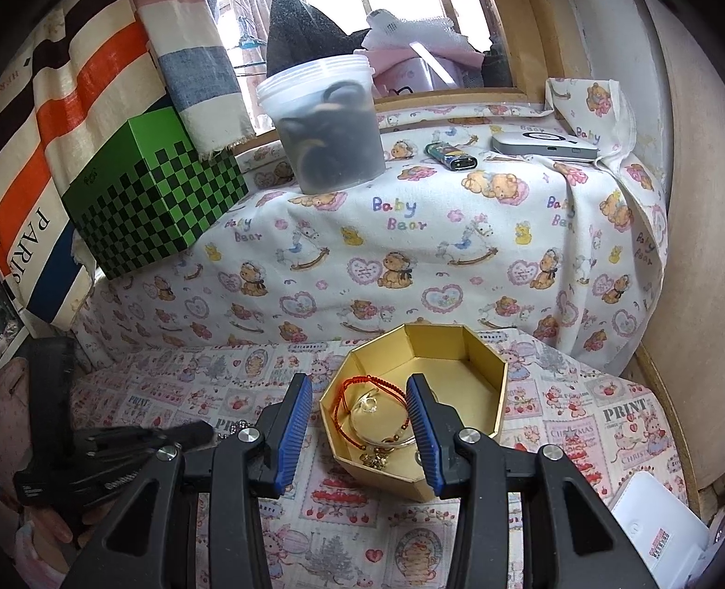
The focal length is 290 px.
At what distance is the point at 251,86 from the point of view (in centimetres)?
58.1

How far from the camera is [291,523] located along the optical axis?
14.3 centimetres

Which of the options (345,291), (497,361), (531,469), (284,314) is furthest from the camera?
(284,314)

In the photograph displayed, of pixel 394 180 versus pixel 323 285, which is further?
pixel 323 285

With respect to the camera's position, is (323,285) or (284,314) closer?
(323,285)

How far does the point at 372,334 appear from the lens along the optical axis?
10.87 inches

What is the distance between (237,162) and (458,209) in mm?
262

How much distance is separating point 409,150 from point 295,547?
34.7 centimetres

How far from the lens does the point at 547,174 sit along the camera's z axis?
0.529ft

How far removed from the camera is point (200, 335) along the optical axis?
1.049ft

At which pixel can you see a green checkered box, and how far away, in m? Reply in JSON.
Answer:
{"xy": [151, 198], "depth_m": 0.182}

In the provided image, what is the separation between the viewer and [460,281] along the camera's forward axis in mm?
227

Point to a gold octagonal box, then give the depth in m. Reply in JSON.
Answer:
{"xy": [487, 404], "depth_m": 0.177}

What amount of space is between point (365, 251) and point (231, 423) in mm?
197

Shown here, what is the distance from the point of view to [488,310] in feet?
0.794

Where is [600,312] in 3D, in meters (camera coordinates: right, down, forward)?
(0.245, 0.015, 0.218)

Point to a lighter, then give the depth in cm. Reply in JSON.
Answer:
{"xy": [453, 155], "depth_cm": 19.2}

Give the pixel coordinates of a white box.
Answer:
[656, 542]

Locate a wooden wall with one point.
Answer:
(694,227)

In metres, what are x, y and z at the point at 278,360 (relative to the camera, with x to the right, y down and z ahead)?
(-0.086, 0.068, 0.279)

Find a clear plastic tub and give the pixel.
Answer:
(332,134)

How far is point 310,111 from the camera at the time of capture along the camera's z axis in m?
0.171

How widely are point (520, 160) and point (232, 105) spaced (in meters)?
0.259
